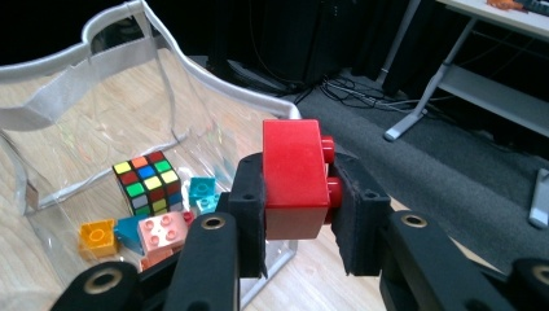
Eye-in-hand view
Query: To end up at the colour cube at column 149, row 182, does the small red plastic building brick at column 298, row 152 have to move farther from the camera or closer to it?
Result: farther
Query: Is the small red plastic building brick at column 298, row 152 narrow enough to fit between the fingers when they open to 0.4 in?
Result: no
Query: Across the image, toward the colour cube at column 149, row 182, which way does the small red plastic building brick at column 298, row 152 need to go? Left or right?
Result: left
